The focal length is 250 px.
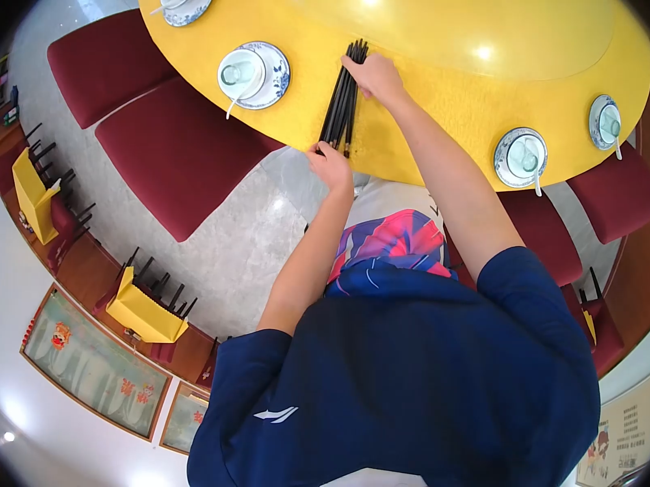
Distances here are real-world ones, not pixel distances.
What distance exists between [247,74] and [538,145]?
25.76 inches

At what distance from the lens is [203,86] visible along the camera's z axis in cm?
47.1

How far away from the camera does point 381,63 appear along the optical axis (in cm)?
34.4

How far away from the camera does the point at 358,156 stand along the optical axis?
0.548 metres

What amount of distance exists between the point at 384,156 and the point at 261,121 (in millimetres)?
299

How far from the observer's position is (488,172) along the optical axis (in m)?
0.500

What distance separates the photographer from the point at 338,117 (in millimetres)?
471

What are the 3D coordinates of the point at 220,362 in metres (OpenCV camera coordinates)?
(-0.148, 0.167, 0.300)

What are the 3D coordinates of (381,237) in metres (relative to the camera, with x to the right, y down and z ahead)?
(0.105, -0.011, 0.461)

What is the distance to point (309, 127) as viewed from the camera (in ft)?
1.697

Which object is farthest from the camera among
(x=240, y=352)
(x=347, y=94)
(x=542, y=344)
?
(x=347, y=94)

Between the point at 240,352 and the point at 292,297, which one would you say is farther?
the point at 292,297

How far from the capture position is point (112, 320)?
2537mm

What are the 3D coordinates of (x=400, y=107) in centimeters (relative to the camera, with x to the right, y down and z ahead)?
(11.0, -20.2, 31.7)

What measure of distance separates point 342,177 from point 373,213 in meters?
0.114

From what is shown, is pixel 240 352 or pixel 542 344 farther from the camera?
pixel 240 352

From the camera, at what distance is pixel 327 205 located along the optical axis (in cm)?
44.8

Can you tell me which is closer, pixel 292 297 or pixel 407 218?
pixel 292 297

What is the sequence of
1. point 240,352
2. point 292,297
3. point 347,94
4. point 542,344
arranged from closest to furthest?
point 542,344 → point 240,352 → point 292,297 → point 347,94

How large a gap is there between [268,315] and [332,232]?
17.8 cm

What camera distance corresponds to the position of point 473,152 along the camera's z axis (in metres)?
0.476

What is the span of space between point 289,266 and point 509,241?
31.6 cm

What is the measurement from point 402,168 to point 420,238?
0.204 m
